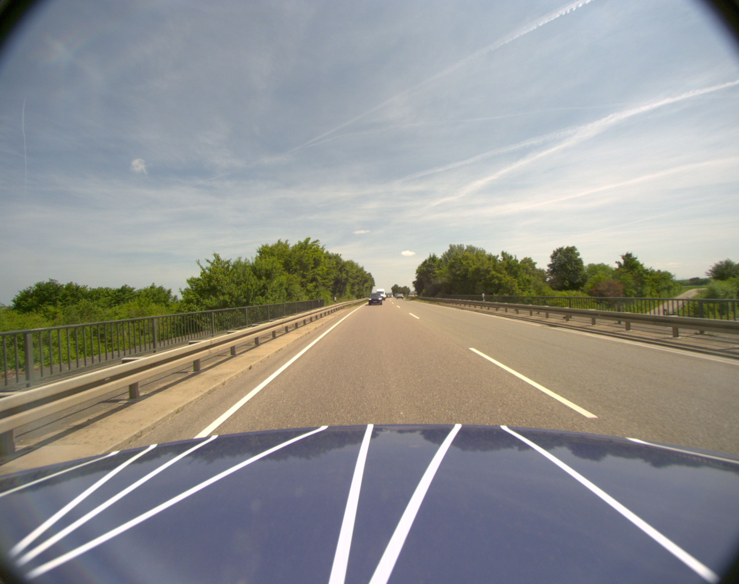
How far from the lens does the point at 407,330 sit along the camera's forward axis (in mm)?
11125

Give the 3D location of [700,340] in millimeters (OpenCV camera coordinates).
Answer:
(9218, 1265, 7251)

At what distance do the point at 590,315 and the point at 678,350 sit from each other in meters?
3.15

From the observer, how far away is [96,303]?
85.5 feet

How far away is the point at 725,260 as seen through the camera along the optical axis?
2919 inches

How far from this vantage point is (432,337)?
927 centimetres

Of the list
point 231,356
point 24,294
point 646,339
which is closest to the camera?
point 231,356

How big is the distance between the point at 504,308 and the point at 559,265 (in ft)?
190

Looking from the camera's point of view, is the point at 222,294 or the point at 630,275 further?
the point at 630,275

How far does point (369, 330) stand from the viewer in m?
11.4

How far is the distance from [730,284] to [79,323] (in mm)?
114074

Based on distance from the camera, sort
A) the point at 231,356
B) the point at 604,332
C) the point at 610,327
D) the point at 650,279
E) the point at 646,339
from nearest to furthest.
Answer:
the point at 231,356 < the point at 646,339 < the point at 604,332 < the point at 610,327 < the point at 650,279

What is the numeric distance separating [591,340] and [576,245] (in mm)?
66448

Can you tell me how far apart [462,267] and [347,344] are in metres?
28.6

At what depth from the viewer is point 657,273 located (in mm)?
64783

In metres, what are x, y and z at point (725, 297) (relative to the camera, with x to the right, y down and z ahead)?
(74.89, 0.60, 54.82)

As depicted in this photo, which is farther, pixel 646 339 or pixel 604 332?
pixel 604 332

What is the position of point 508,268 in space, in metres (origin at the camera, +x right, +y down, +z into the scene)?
(16.55, -3.21, 31.15)

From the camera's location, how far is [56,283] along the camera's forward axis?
2574cm

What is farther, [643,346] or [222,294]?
[222,294]

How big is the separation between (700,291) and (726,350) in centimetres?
7738

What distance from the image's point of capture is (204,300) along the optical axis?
17.8 m

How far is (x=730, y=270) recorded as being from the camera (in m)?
73.5
